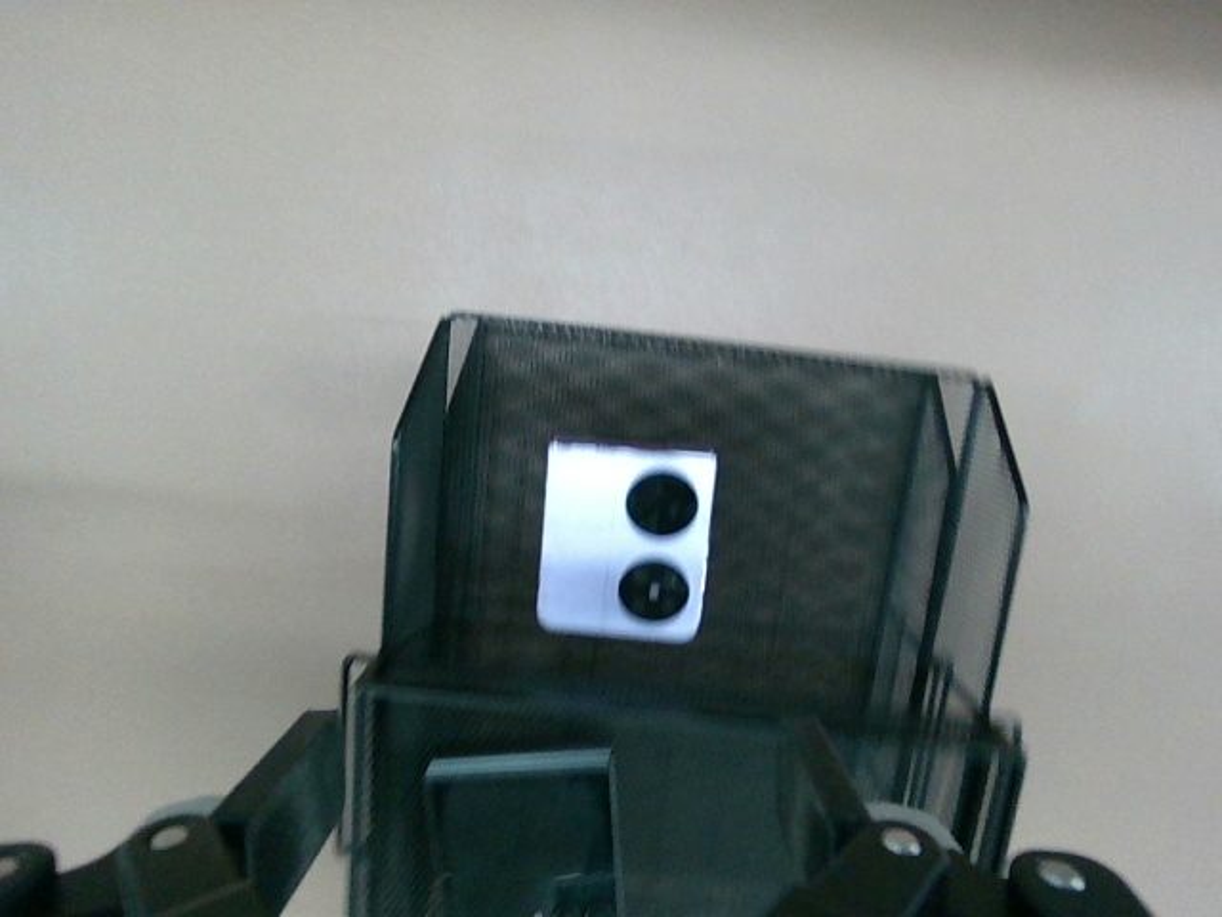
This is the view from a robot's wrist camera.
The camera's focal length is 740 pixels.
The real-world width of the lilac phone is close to 7 cm.
